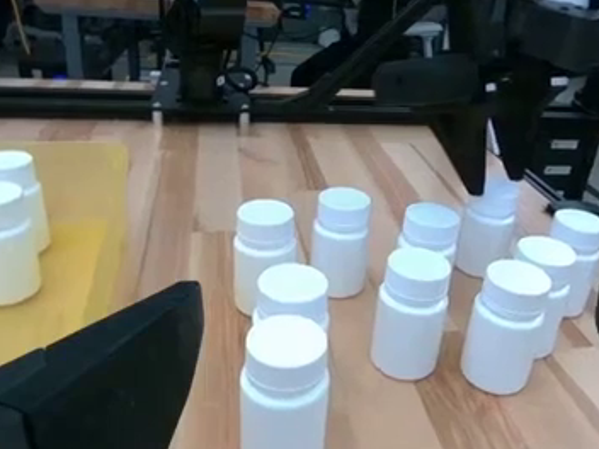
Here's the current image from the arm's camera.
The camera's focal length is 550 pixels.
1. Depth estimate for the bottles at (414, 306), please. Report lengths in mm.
298
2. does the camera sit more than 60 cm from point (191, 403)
No
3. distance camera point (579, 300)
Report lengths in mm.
374
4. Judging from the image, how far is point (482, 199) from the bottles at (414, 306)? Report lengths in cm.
14.2
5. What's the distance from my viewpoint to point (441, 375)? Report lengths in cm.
32.7
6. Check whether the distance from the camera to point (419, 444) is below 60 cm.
Yes
